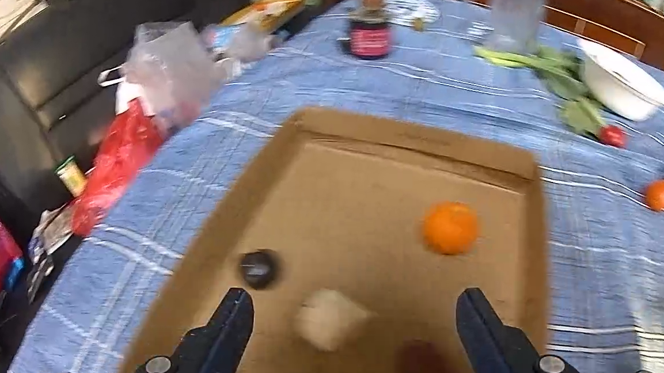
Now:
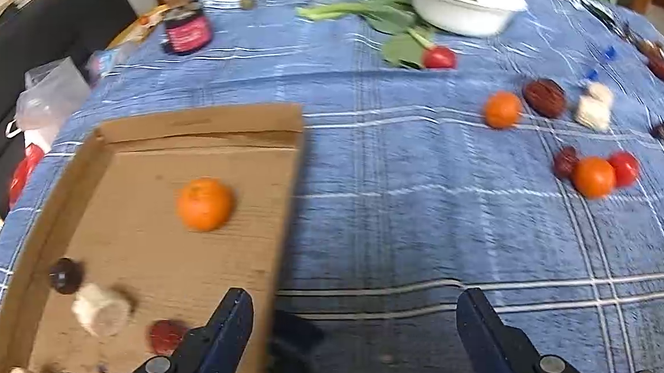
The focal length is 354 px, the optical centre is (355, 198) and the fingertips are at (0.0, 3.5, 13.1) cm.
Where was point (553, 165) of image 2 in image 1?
out of view
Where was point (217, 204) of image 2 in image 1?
[469, 230]
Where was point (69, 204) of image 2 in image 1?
[258, 186]
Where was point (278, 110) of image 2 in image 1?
[517, 155]
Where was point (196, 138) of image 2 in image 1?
[418, 155]
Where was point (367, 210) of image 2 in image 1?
[575, 260]
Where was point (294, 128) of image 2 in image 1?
[528, 175]
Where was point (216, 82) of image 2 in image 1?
[418, 101]
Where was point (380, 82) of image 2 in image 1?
[568, 146]
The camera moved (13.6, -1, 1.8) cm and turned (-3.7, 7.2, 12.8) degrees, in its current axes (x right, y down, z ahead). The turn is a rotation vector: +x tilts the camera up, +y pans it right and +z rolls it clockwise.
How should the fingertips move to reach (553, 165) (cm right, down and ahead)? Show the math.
Match in image 1: out of view, so can't triangulate
Depth by eye ≈ 24.2 cm
Right of the camera ≈ 15.3 cm
Down from the camera ≈ -2.6 cm
From the fingertips = (right, down, depth) - fingertips = (15.3, -2.6, 24.2) - (0.0, 3.5, 13.1) = (15.3, -6.1, 11.1) cm
Between the fingers? no
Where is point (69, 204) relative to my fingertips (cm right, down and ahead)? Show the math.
Match in image 1: (258, 186)
Lens distortion: too large to triangulate
Depth by eye ≈ 22.6 cm
Right of the camera ≈ -24.1 cm
Down from the camera ≈ 0.4 cm
From the fingertips = (right, down, depth) - fingertips = (-24.1, 0.4, 22.6) - (0.0, 3.5, 13.1) = (-24.1, -3.1, 9.5) cm
Between the fingers? no
